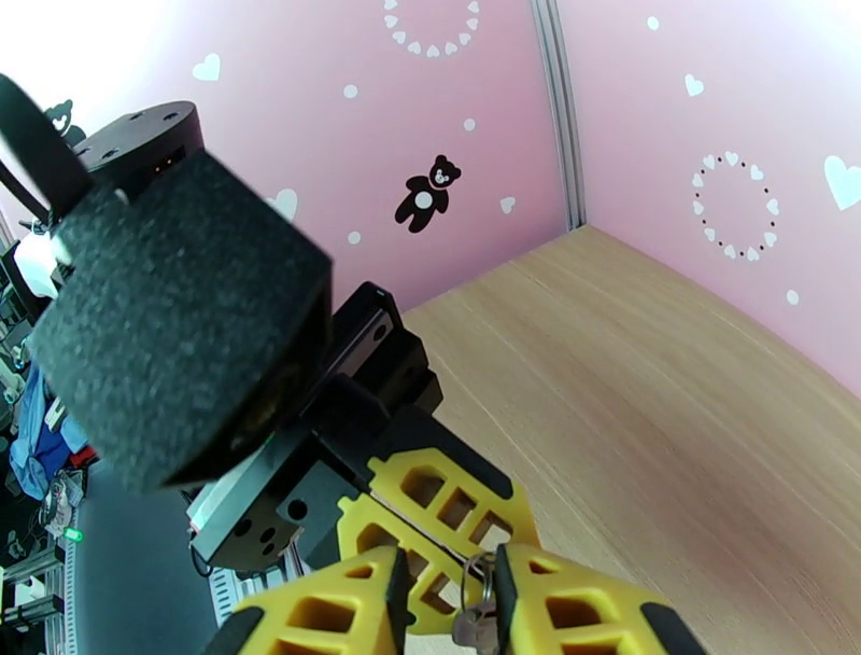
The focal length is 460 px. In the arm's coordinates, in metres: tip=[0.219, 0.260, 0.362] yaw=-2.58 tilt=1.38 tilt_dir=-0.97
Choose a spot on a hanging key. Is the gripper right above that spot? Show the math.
Hanging key: at (470, 625)
Going straight down, the gripper lands at: (476, 600)
Error right in the picture ≈ -0.002 m
Error up in the picture ≈ -0.007 m
Picture right, in the arm's axes = (cos(yaw), sin(yaw)) = (cos(-2.58), sin(-2.58)) = (-0.846, -0.533)
Picture up, in the arm's axes = (-sin(yaw), cos(yaw)) = (0.533, -0.846)
Move = error right · picture right + error up · picture up = -0.002 · (-0.846, -0.533) + (-0.007) · (0.533, -0.846) = (-0.002, 0.007) m
Goal = tip + move = (0.219, 0.260) + (-0.002, 0.007) = (0.217, 0.267) m
Length of the move = √((-0.002)² + 0.007²) = 0.007 m
Lined up (within 0.02 m)? 0.007 < 0.02, so yes
